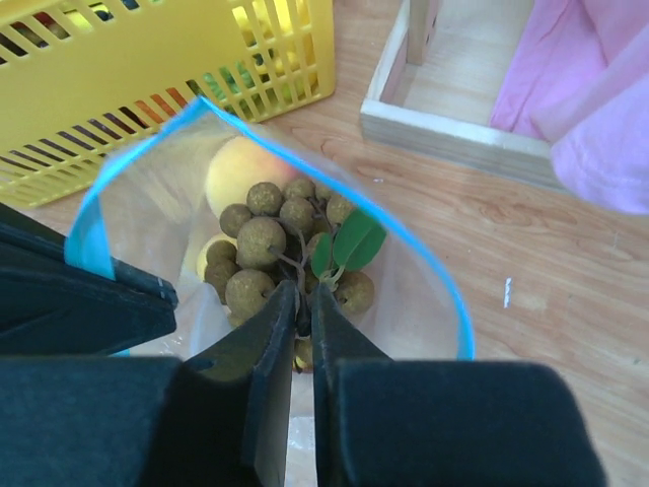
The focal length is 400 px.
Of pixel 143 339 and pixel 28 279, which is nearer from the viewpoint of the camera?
pixel 28 279

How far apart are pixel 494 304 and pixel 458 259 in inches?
1.94

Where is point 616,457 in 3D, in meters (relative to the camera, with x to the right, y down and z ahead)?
(0.225, 0.165, 0.299)

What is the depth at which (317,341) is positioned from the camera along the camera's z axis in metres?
0.09

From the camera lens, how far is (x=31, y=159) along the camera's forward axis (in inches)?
14.59

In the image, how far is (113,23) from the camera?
0.25 metres

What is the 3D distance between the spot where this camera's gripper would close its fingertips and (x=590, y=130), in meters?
0.14

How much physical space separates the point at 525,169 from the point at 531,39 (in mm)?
151

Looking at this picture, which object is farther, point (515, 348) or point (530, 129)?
point (530, 129)

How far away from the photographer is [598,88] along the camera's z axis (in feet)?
0.78

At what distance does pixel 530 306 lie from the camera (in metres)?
0.34

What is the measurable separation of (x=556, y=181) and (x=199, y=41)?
314 millimetres

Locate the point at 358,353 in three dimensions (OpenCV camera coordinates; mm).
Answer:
(8, 23, 82)

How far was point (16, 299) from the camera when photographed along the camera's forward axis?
11.0cm

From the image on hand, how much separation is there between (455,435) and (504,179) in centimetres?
38.2

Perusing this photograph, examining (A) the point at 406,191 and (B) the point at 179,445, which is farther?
(A) the point at 406,191

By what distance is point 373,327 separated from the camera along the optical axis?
350mm

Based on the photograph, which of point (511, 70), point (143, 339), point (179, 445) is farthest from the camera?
point (511, 70)

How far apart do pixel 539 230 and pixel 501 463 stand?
1.219 feet

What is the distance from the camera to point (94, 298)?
0.12 meters

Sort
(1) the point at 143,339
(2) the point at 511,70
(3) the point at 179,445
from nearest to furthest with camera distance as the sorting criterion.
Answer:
(3) the point at 179,445, (1) the point at 143,339, (2) the point at 511,70

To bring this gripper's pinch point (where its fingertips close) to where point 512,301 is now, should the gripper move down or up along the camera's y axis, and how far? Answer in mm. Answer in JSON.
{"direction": "down", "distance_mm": 33}

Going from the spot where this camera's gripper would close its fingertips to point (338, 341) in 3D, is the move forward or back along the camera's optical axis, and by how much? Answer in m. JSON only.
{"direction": "back", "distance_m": 0.061}

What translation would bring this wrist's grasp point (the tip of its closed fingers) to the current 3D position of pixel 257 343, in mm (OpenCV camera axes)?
(-8, 3, -62)

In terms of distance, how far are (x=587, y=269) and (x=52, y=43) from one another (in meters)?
0.44

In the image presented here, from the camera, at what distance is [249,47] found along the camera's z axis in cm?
31.1

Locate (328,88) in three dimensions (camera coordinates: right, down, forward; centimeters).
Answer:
(0.7, -15.5, 40.1)
